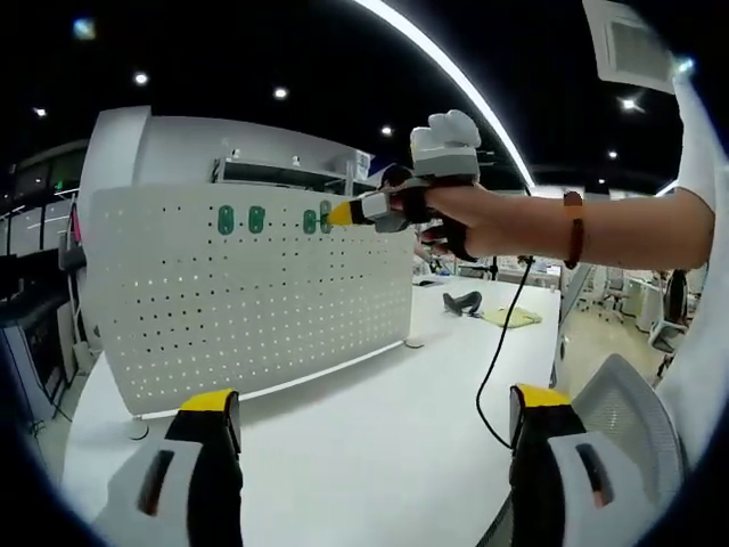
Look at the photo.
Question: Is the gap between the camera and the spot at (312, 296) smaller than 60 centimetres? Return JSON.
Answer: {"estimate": true}

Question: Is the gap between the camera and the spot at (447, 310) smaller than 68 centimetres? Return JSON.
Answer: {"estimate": false}

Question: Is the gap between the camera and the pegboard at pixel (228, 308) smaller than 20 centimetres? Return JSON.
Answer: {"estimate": false}

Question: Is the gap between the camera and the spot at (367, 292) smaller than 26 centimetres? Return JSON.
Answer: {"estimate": false}

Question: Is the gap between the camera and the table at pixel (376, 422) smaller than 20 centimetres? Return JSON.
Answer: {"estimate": false}

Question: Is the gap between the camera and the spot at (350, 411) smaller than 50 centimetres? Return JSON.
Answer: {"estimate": true}

